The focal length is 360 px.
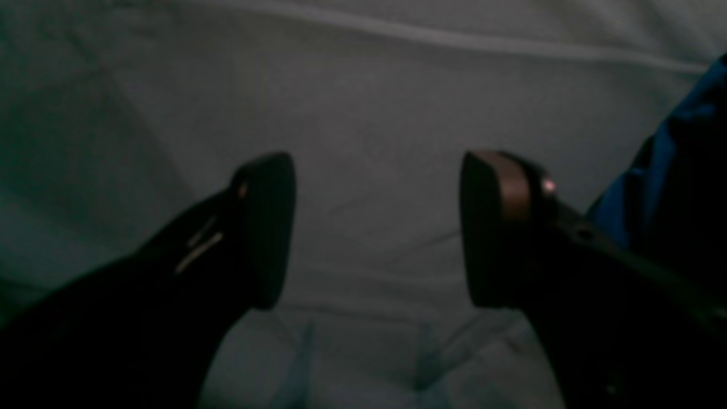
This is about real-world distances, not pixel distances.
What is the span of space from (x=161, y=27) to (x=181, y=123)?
52 mm

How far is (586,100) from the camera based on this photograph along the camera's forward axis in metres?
0.211

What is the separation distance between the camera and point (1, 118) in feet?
0.614

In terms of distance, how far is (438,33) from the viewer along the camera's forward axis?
0.209 metres

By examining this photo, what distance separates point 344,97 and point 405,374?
15.3 cm

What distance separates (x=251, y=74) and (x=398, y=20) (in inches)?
3.44

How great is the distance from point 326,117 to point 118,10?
0.119 m

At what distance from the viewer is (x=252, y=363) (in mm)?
185

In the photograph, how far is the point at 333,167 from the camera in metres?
0.197

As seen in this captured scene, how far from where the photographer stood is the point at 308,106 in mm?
199

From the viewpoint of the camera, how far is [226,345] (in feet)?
0.605

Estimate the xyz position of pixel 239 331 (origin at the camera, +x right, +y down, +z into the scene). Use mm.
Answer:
(-62, 64, 186)

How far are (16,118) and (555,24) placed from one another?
0.296 m

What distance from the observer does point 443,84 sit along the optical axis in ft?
0.677

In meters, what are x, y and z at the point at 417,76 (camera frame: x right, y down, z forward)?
(0.031, -0.073, 0.206)

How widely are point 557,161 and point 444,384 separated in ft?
0.469

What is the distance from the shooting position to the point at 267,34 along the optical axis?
0.661 ft

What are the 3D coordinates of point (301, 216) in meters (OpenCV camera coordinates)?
(-0.032, 0.006, 0.194)
